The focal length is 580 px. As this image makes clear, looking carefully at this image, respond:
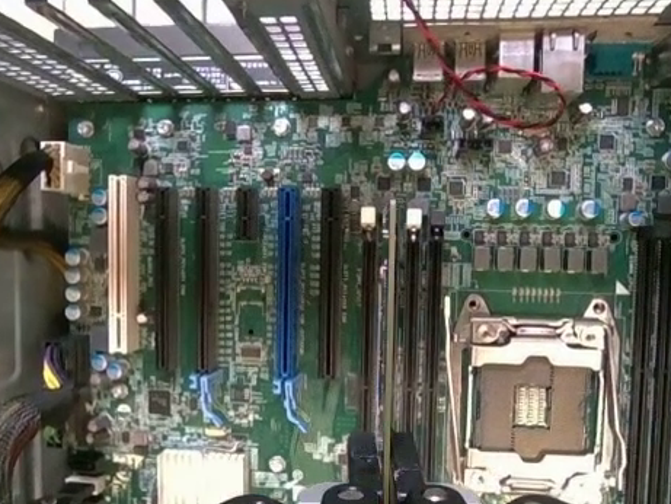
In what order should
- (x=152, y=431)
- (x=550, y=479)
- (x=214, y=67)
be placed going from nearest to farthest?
(x=214, y=67) → (x=550, y=479) → (x=152, y=431)

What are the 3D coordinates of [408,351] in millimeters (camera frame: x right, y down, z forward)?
(34, 47, 269)

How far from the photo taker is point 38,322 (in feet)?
0.90

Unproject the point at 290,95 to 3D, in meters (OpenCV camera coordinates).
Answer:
(-0.021, -0.073, 0.275)

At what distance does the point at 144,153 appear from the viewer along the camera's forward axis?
285 mm

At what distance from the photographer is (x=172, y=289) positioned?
281 mm

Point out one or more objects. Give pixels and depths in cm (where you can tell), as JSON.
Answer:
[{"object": "ram", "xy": [390, 341]}, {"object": "CPU socket", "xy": [533, 404], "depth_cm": 26.3}, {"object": "green motherboard", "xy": [242, 310], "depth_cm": 28.2}]

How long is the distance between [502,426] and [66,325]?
223mm

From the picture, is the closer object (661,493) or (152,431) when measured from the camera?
(661,493)

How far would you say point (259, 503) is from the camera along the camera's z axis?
10.2cm

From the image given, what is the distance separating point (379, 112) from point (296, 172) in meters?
0.05

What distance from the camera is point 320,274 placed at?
272 mm

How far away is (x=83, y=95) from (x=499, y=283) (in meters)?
0.22

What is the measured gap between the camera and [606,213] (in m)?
0.26

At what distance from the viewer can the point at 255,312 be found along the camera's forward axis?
0.921 feet

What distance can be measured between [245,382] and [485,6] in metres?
0.20

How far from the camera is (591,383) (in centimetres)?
26.0
